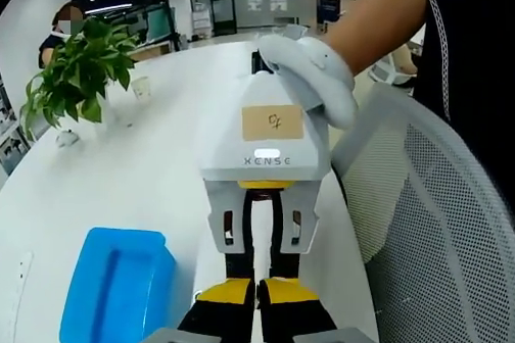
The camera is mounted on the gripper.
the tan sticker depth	8.6 centimetres
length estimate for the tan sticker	2.5 centimetres
